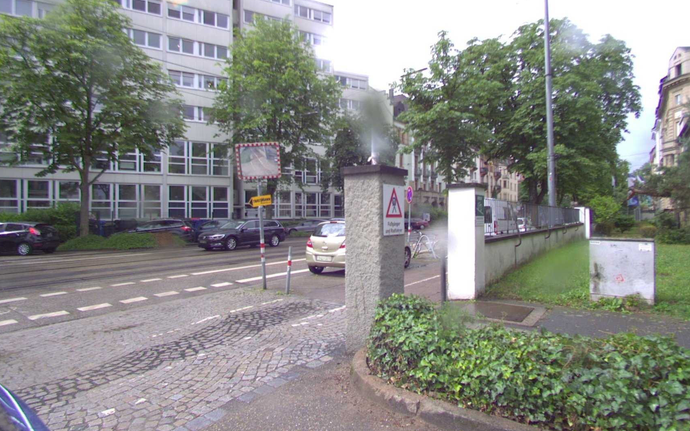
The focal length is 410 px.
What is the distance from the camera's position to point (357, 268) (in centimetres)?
1032

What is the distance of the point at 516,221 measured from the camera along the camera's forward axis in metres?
9.62

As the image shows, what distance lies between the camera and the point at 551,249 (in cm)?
1272

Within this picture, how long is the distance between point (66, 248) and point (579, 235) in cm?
2489

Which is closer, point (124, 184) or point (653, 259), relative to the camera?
point (653, 259)

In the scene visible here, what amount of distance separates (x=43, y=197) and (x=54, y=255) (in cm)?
1670

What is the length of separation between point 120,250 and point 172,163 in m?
15.6

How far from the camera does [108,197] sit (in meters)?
31.6

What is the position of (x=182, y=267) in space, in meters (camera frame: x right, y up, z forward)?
(-5.23, -1.63, 13.00)

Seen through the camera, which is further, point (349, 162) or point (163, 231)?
point (349, 162)

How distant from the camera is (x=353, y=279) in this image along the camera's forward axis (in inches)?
411

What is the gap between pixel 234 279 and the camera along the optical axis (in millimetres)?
10569

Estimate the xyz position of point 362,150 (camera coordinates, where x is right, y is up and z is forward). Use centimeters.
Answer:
(156, 585, 3766)

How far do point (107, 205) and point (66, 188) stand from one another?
501cm

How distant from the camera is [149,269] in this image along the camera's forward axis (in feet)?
41.9

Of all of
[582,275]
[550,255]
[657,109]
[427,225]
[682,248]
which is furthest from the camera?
[657,109]

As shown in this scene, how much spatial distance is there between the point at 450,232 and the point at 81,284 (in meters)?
8.69

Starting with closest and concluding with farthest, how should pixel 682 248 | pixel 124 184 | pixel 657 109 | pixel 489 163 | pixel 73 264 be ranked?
pixel 73 264 → pixel 682 248 → pixel 124 184 → pixel 489 163 → pixel 657 109

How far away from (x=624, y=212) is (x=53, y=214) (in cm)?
3574

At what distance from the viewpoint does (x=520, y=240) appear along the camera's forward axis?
9.26m

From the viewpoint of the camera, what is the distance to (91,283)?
978cm

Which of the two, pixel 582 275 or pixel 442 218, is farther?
pixel 442 218

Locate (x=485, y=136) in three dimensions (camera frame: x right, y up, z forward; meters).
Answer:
(5.93, 3.27, 17.13)
